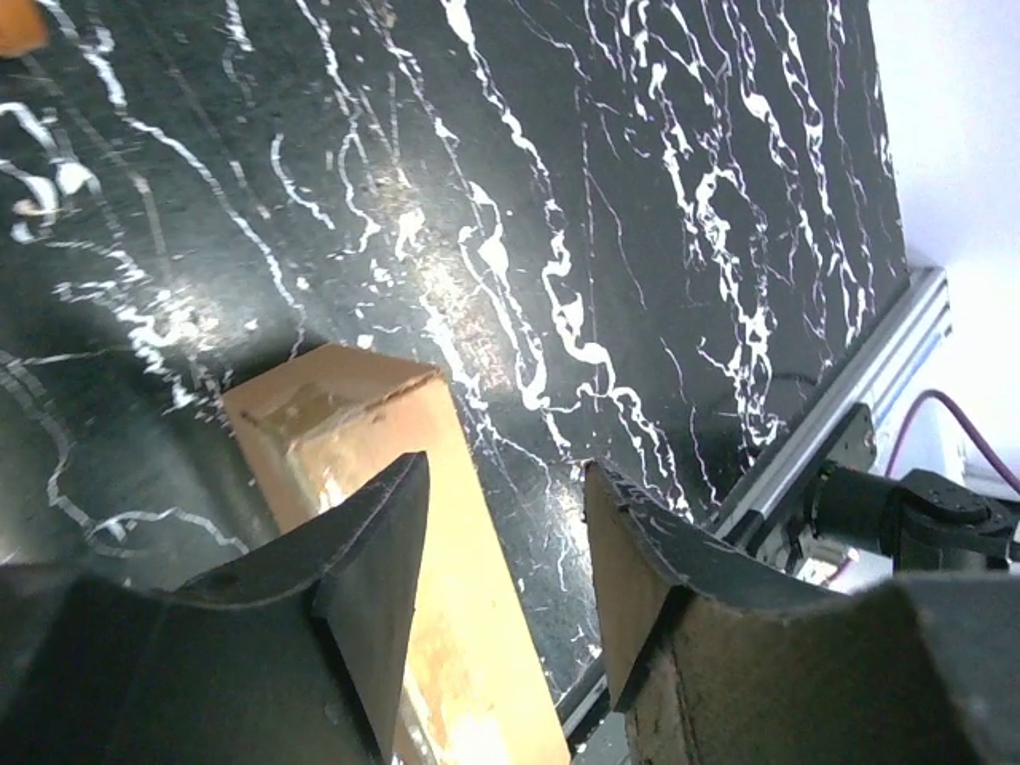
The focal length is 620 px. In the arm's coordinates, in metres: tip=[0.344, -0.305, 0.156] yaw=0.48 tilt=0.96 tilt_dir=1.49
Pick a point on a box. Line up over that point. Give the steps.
Box: pixel (324, 421)
Going straight down, the gripper lands at: (406, 438)
Offset right in the image: about -0.024 m
Offset up in the image: about 0.007 m
Image right, in the arm's axes = (cos(yaw), sin(yaw)) = (cos(0.48), sin(0.48)) = (0.887, 0.462)
Image up, in the arm's axes = (-sin(yaw), cos(yaw)) = (-0.462, 0.887)
Move = offset right * image right + offset up * image up = -0.024 * (0.887, 0.462) + 0.007 * (-0.462, 0.887) = (-0.025, -0.005) m
Goal = tip + move = (0.344, -0.305) + (-0.025, -0.005) = (0.319, -0.310) m
Length of the move = sqrt((-0.025)^2 + (-0.005)^2) = 0.025 m
Lined up already (within 0.02 m)? 0.025 >= 0.02, so no
